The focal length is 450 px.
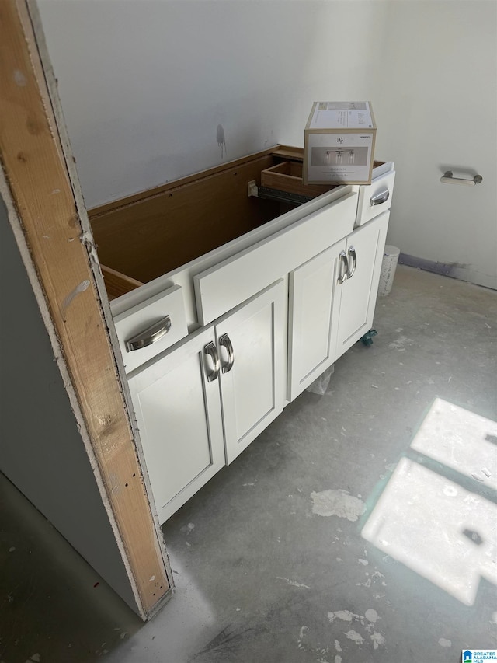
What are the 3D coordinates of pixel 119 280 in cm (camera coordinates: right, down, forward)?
(-31, -12, 107)

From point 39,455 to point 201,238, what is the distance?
0.94 m

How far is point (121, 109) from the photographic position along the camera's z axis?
4.46ft

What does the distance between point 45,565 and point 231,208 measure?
137cm

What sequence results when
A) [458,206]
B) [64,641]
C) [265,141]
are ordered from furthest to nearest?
[458,206]
[265,141]
[64,641]

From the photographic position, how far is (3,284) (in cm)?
69

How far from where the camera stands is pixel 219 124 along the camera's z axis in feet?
5.54

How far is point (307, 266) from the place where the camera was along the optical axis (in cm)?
145

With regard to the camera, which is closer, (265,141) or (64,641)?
(64,641)

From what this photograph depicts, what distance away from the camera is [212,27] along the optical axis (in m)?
1.50

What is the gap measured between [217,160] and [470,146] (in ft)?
4.71

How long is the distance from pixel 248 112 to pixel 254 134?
93 millimetres

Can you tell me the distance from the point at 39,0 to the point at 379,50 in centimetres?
184

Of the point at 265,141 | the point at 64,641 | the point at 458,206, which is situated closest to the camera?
the point at 64,641

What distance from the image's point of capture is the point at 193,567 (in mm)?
1315

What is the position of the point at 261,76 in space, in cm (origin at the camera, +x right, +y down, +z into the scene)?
(5, -99, 177)

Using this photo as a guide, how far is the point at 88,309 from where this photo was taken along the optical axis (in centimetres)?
71

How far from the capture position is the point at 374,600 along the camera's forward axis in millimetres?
1230

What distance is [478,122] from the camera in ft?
7.43

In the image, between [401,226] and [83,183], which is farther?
[401,226]

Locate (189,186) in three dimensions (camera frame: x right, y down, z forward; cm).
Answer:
(-21, -51, 160)

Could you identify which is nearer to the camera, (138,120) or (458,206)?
(138,120)

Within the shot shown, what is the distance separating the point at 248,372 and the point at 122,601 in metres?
0.72
